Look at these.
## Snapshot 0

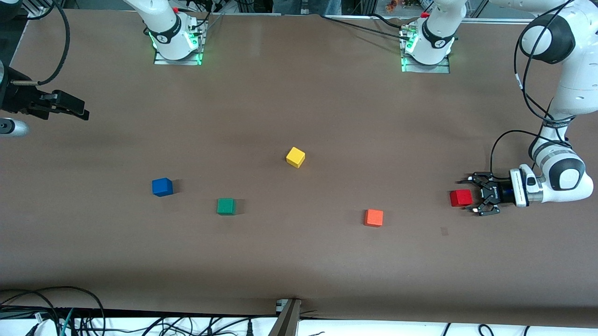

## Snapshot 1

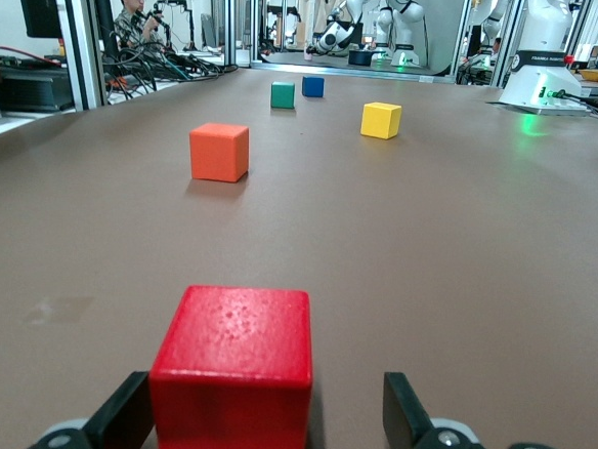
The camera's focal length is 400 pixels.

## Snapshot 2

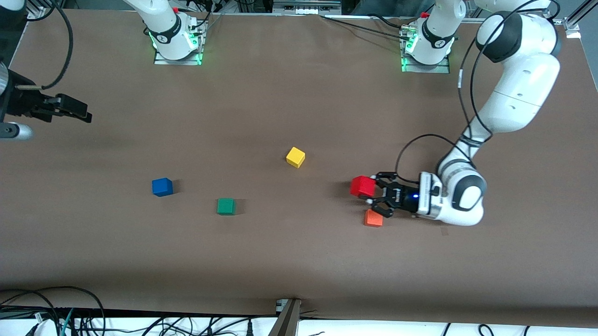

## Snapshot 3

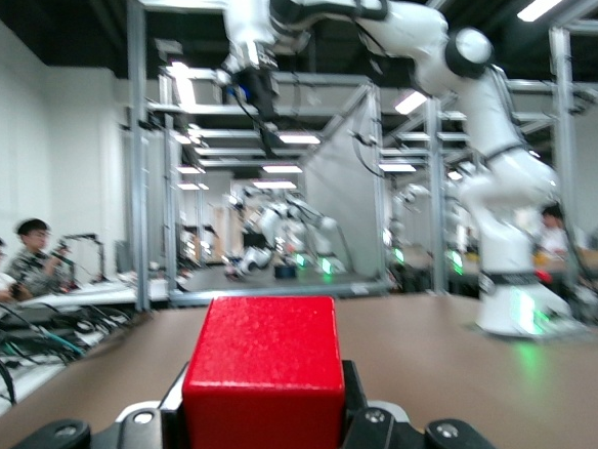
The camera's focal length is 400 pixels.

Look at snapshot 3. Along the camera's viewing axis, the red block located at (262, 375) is 12.1 centimeters out.
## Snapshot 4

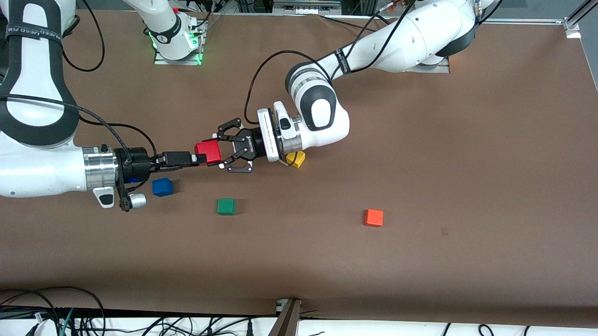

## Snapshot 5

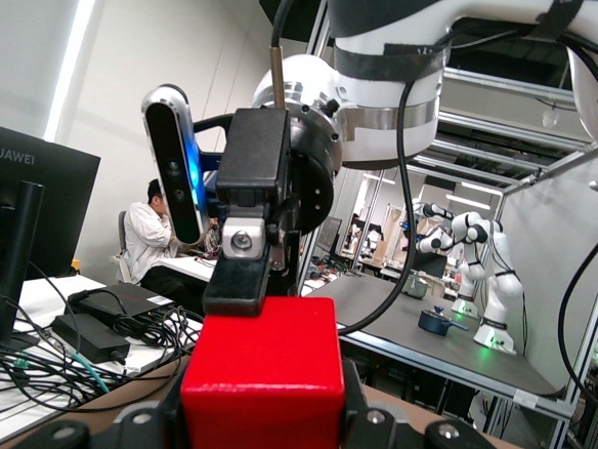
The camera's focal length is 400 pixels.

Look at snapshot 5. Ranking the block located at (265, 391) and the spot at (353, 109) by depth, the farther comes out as the spot at (353, 109).
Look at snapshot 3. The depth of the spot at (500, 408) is 54.8 centimeters.
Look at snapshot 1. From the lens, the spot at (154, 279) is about 24.5 centimeters away.
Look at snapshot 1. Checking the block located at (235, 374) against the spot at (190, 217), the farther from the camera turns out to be the spot at (190, 217).
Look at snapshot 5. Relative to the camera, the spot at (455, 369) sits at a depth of 161.9 centimeters.
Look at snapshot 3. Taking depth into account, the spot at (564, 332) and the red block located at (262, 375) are 101.0 centimeters apart.
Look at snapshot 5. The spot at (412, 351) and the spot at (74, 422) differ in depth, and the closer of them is the spot at (74, 422).
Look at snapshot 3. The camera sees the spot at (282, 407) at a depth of 11.7 centimeters.
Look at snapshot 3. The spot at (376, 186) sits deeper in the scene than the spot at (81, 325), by 126.8 centimeters.
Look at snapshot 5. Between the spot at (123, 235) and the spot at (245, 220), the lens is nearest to the spot at (245, 220).
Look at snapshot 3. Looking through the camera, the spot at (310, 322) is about 14.4 centimeters away.
